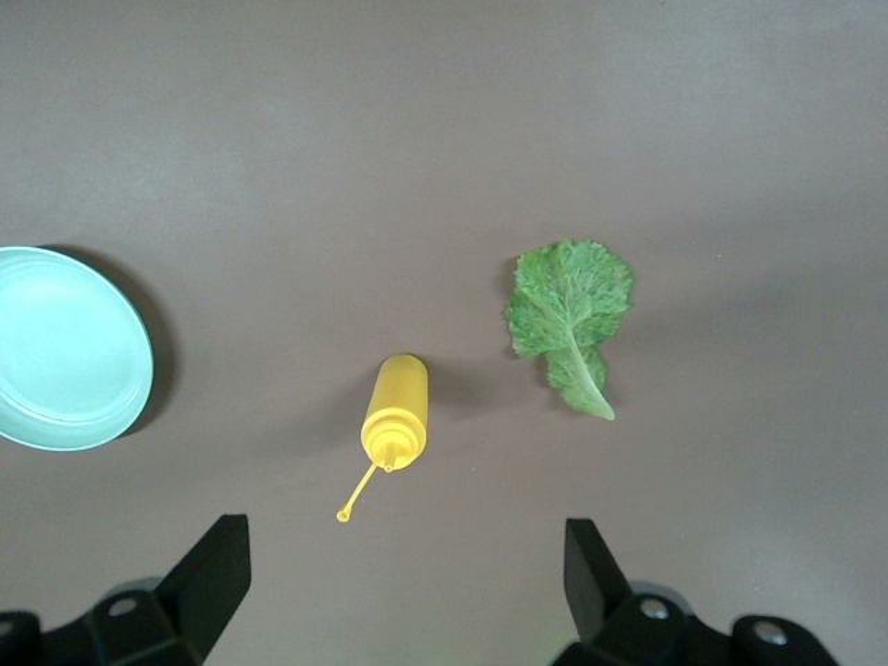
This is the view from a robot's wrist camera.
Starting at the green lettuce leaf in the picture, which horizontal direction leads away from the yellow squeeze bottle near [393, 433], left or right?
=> right
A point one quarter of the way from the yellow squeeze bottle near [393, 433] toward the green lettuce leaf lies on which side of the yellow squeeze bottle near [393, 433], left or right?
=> right
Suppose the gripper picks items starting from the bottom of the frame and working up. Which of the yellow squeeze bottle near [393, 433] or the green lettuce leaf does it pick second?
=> the green lettuce leaf
